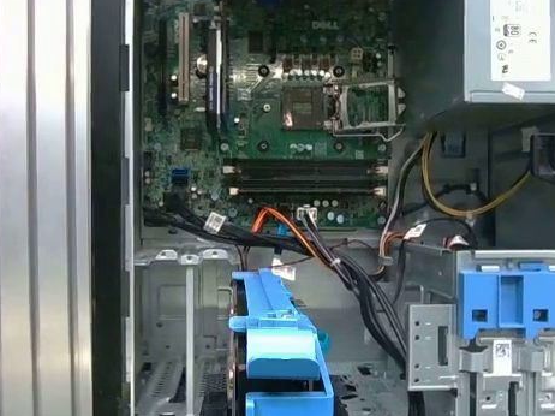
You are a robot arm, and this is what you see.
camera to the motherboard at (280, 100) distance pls 47.6 centimeters
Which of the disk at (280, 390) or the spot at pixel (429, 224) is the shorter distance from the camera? The disk at (280, 390)
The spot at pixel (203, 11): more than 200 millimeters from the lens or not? Yep
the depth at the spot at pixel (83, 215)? 47.6 centimeters
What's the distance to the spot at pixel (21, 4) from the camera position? 47.1 centimeters
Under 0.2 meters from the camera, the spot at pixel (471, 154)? Nope
